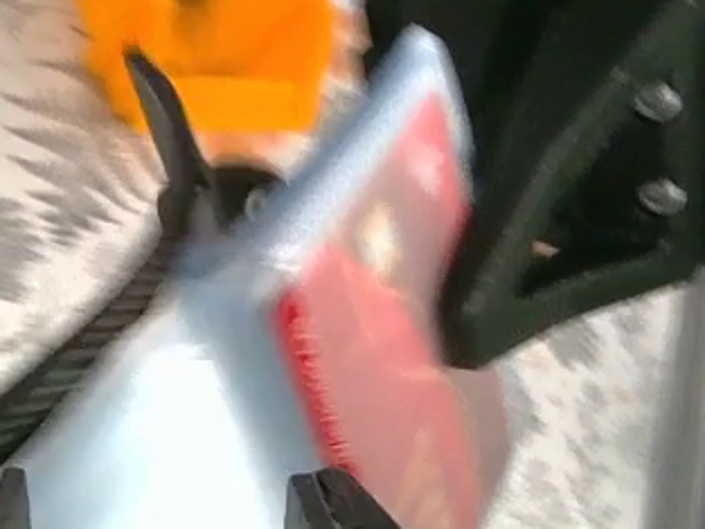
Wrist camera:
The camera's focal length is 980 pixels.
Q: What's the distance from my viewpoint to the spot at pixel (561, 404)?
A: approx. 63.1 centimeters
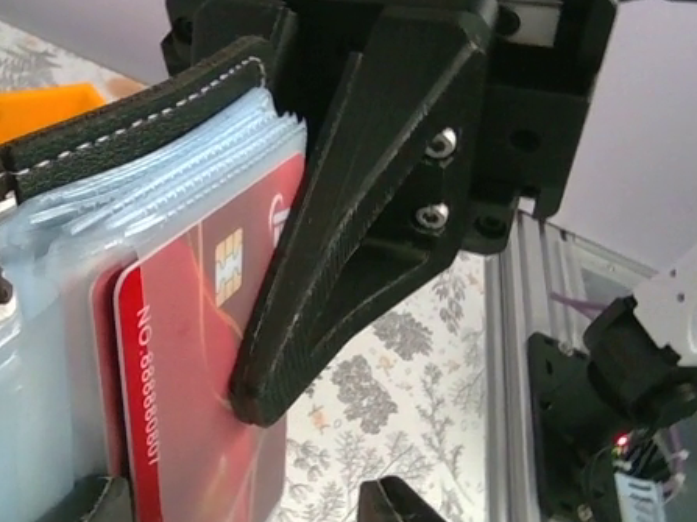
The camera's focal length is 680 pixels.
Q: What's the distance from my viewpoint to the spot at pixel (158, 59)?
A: approx. 78.5 centimeters
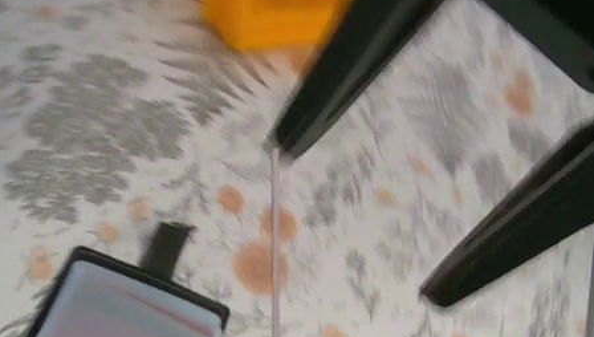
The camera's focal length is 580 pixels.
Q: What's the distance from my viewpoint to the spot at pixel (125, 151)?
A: approx. 39.9 centimeters
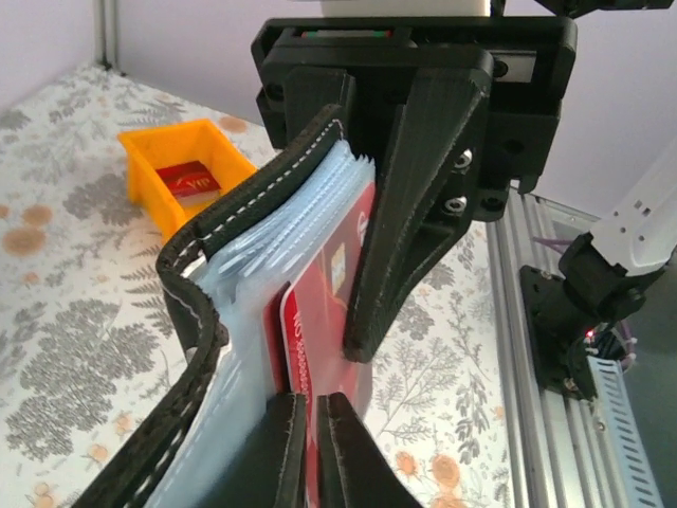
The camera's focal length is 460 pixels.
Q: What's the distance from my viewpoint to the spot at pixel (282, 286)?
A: approx. 8.7 centimeters
